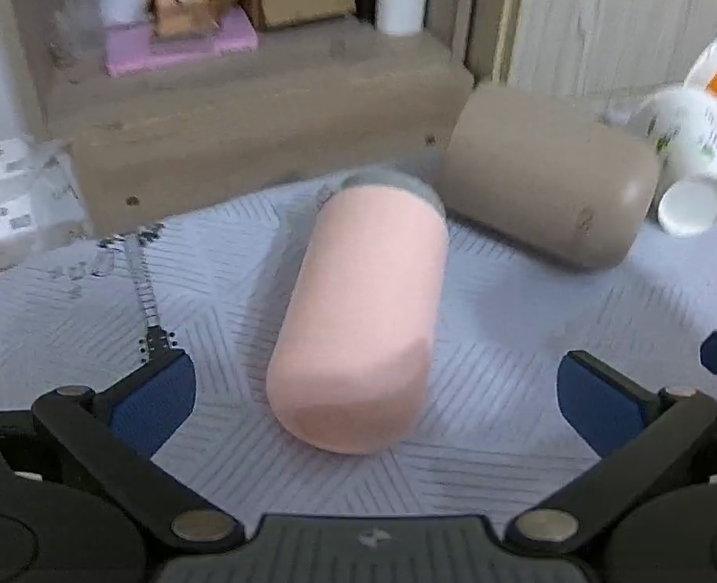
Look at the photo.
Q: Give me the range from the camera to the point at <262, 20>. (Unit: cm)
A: ~62.6 cm
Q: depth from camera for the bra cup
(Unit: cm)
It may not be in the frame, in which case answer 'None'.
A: None
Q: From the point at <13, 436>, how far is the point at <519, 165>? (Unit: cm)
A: ~24.7 cm
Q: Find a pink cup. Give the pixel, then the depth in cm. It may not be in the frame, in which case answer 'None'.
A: <359, 320>, 21.3 cm
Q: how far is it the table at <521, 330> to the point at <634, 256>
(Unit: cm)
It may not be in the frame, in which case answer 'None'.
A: ~9.6 cm
